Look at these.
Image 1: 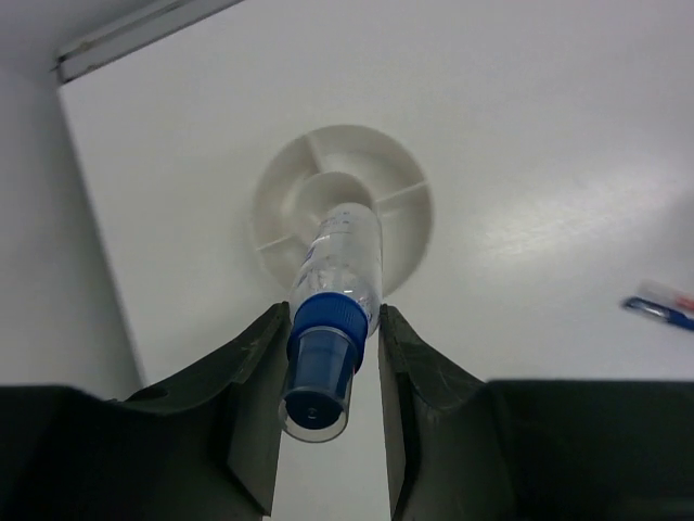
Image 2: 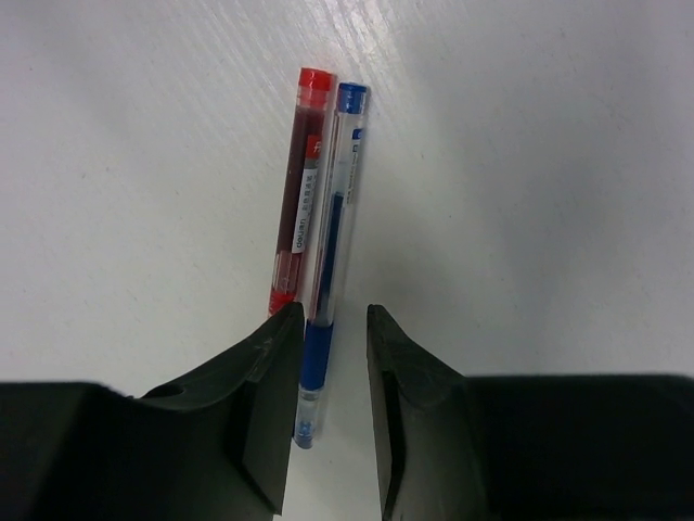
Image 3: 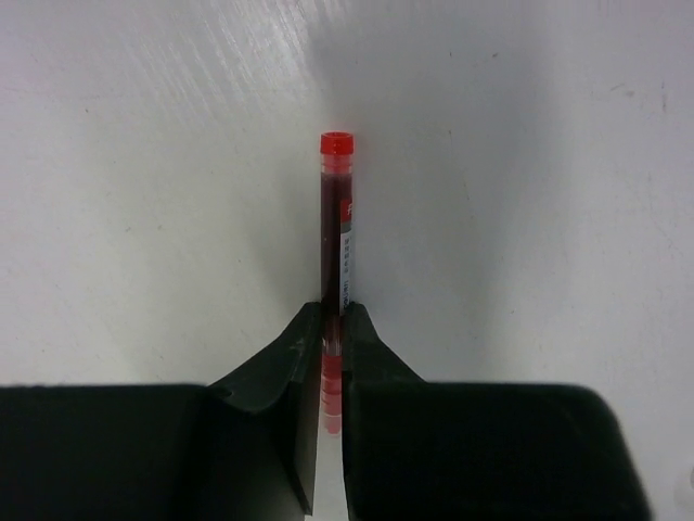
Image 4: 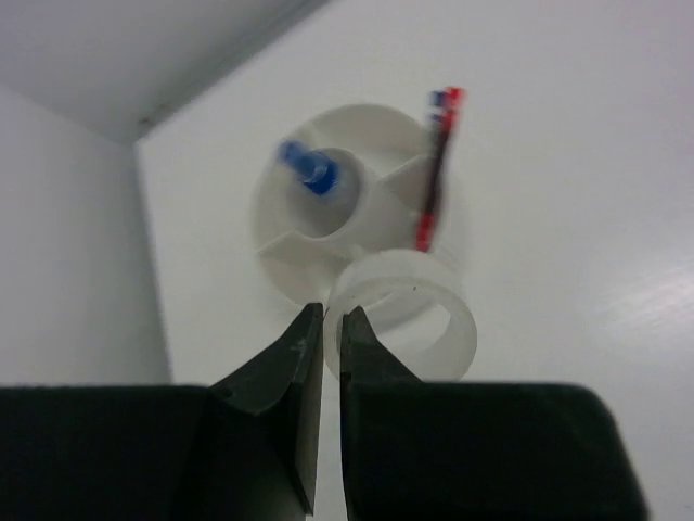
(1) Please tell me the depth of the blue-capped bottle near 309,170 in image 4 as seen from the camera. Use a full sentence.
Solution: The distance from the camera to the blue-capped bottle near 309,170 in image 4 is 245 mm.
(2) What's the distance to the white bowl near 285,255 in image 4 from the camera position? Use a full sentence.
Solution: The z-distance from the camera to the white bowl near 285,255 in image 4 is 305 mm.
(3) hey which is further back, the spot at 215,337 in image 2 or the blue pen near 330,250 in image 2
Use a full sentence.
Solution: Comparing the spot at 215,337 in image 2 with the blue pen near 330,250 in image 2, the object at greater depth is the spot at 215,337 in image 2.
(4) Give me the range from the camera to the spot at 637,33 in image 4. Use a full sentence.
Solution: The depth at the spot at 637,33 in image 4 is 309 mm.
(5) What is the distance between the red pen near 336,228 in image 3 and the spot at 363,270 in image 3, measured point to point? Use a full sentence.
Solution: The distance from the red pen near 336,228 in image 3 to the spot at 363,270 in image 3 is 19 mm.
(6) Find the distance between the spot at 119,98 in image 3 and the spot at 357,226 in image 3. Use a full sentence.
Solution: The 3D distance between the spot at 119,98 in image 3 and the spot at 357,226 in image 3 comes to 78 mm.
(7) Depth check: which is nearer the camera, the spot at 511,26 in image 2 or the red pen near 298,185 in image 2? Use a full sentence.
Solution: In the depth comparison of the spot at 511,26 in image 2 and the red pen near 298,185 in image 2, the closer one is the spot at 511,26 in image 2.
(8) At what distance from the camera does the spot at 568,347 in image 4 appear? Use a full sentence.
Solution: Along the camera's viewing axis, the spot at 568,347 in image 4 is 285 mm out.
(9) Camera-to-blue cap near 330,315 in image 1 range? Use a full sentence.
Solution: Measured from the camera, the blue cap near 330,315 in image 1 is 123 mm away.
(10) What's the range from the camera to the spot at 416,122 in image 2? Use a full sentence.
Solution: Seen from the camera, the spot at 416,122 in image 2 lies at a depth of 128 mm.
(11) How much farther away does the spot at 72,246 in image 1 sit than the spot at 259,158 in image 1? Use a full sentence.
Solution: Relative to the spot at 259,158 in image 1, the spot at 72,246 in image 1 is further back by 83 mm.
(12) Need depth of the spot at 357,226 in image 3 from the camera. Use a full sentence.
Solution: In camera coordinates, the spot at 357,226 in image 3 has a depth of 135 mm.
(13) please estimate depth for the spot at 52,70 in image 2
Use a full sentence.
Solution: From the lens, the spot at 52,70 in image 2 is about 141 mm away.
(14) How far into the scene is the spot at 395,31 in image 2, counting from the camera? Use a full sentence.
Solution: The camera is separated from the spot at 395,31 in image 2 by 119 mm.
